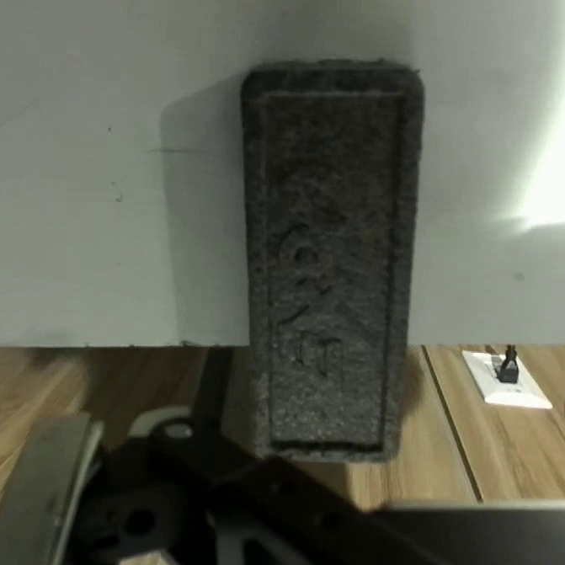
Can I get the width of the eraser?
4.5 cm
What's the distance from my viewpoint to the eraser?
16.9 cm
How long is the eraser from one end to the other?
11.4 cm
